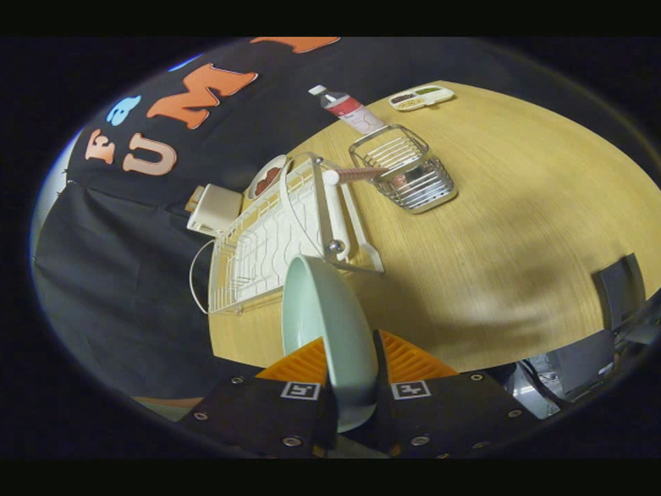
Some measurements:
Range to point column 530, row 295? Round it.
Roughly 16 centimetres
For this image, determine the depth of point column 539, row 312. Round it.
Roughly 15 centimetres
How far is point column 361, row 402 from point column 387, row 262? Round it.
Roughly 24 centimetres
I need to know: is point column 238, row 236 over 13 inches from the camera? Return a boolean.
True
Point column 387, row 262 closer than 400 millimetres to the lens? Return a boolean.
True
